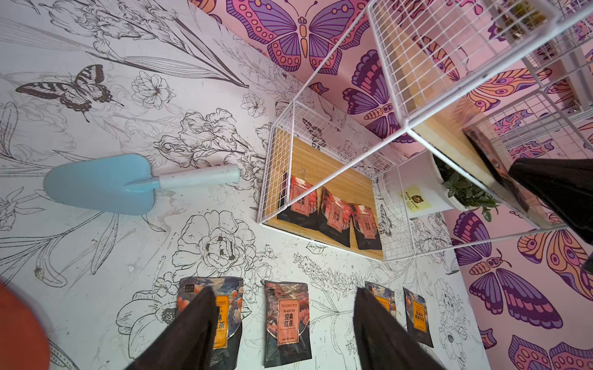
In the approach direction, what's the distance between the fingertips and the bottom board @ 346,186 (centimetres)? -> 34.5
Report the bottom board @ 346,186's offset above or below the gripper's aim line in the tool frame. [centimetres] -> down: 12.9
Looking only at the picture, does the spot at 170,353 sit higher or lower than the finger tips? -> lower
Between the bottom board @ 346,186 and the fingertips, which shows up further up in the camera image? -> the bottom board @ 346,186
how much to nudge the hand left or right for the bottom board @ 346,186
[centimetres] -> right: 13.4
